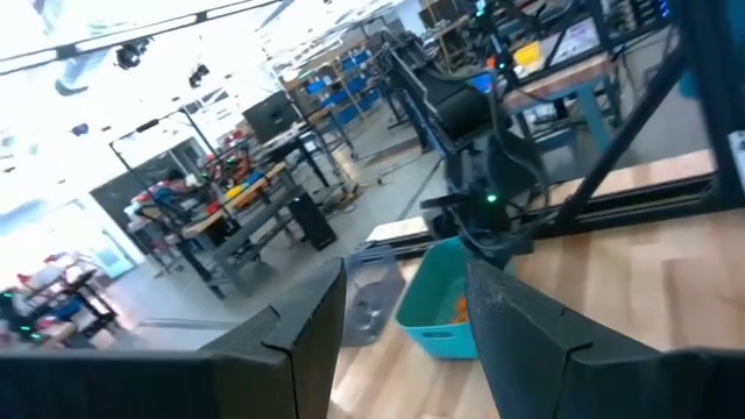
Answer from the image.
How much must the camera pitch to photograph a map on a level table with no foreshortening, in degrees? 72
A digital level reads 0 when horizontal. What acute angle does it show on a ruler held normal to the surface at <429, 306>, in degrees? 11
